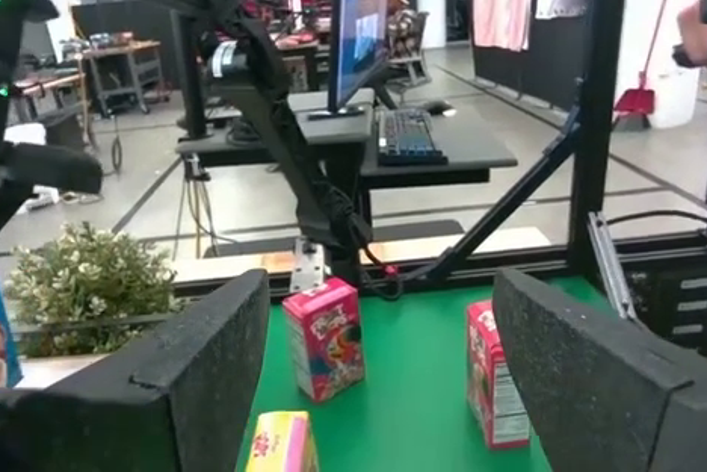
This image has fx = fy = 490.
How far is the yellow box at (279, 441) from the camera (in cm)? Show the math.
Real span ≈ 4.5 cm
Endpoints: (253, 441), (313, 441)
Span in the image = 313 - 253 = 60 px
Distance from the camera = focal length × real span / span in the image = 490 × 4.5 / 60 = 36.8 cm
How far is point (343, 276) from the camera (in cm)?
74.6
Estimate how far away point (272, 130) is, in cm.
57.8
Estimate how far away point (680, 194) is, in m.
2.975
